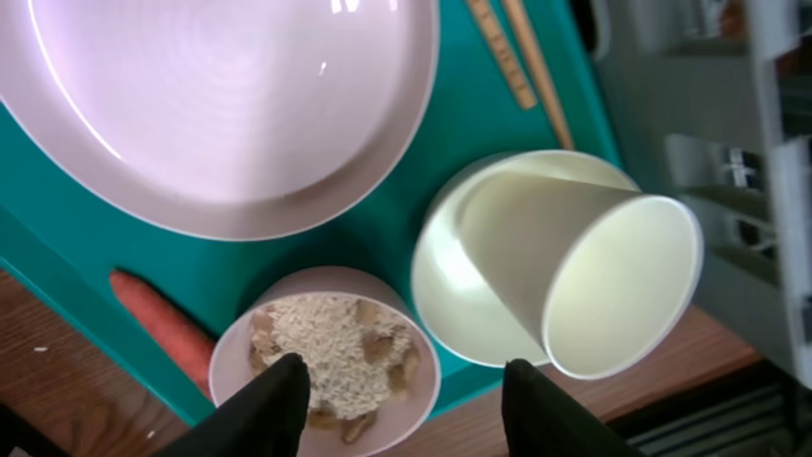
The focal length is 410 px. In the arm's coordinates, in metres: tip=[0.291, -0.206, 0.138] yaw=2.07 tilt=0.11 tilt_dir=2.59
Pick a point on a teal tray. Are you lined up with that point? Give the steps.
Teal tray: at (71, 239)
Spot straight below the gripper: (381, 190)
Gap right in the picture ≈ -0.168 m
Gap up in the picture ≈ -0.024 m
Picture right, in the arm's axes = (cos(yaw), sin(yaw)) = (cos(2.07), sin(2.07)) = (-0.479, 0.878)
Picture up, in the arm's axes = (-sin(yaw), cos(yaw)) = (-0.878, -0.479)
Move = gap right * picture right + gap up * picture up = -0.168 * (-0.479, 0.878) + (-0.024) * (-0.878, -0.479) = (0.102, -0.136) m
New position = tip + move = (0.291, -0.206) + (0.102, -0.136) = (0.393, -0.342) m
Length of the move = sqrt(0.102^2 + (-0.136)^2) = 0.170 m
Lined up (within 0.02 m)? 0.170 >= 0.02, so no
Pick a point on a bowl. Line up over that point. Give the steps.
Bowl: at (322, 279)
Spot straight below the gripper: (381, 190)
Gap right in the picture ≈ -0.032 m
Gap up in the picture ≈ -0.040 m
Picture right, in the arm's axes = (cos(yaw), sin(yaw)) = (cos(2.07), sin(2.07)) = (-0.479, 0.878)
Picture up, in the arm's axes = (-sin(yaw), cos(yaw)) = (-0.878, -0.479)
Move = gap right * picture right + gap up * picture up = -0.032 * (-0.479, 0.878) + (-0.040) * (-0.878, -0.479) = (0.050, -0.009) m
New position = tip + move = (0.291, -0.206) + (0.050, -0.009) = (0.341, -0.215) m
Length of the move = sqrt(0.050^2 + (-0.009)^2) = 0.051 m
Lined up to begin with (within 0.02 m)? 0.051 >= 0.02, so no
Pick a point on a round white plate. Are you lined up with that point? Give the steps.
Round white plate: at (246, 102)
Spot straight below the gripper: (381, 190)
Gap right in the picture ≈ -0.065 m
Gap up in the picture ≈ 0.047 m
Picture right, in the arm's axes = (cos(yaw), sin(yaw)) = (cos(2.07), sin(2.07)) = (-0.479, 0.878)
Picture up, in the arm's axes = (-sin(yaw), cos(yaw)) = (-0.878, -0.479)
Move = gap right * picture right + gap up * picture up = -0.065 * (-0.479, 0.878) + 0.047 * (-0.878, -0.479) = (-0.010, -0.080) m
New position = tip + move = (0.291, -0.206) + (-0.010, -0.080) = (0.281, -0.286) m
Length of the move = sqrt((-0.010)^2 + (-0.080)^2) = 0.081 m
Lined up (within 0.02 m)? 0.081 >= 0.02, so no
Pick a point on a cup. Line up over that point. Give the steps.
Cup: at (615, 290)
Spot straight below the gripper: (381, 190)
Gap right in the picture ≈ 0.095 m
Gap up in the picture ≈ -0.022 m
Picture right, in the arm's axes = (cos(yaw), sin(yaw)) = (cos(2.07), sin(2.07)) = (-0.479, 0.878)
Picture up, in the arm's axes = (-sin(yaw), cos(yaw)) = (-0.878, -0.479)
Move = gap right * picture right + gap up * picture up = 0.095 * (-0.479, 0.878) + (-0.022) * (-0.878, -0.479) = (-0.026, 0.094) m
New position = tip + move = (0.291, -0.206) + (-0.026, 0.094) = (0.265, -0.112) m
Length of the move = sqrt((-0.026)^2 + 0.094^2) = 0.098 m
Lined up to begin with (within 0.02 m)? 0.098 >= 0.02, so no
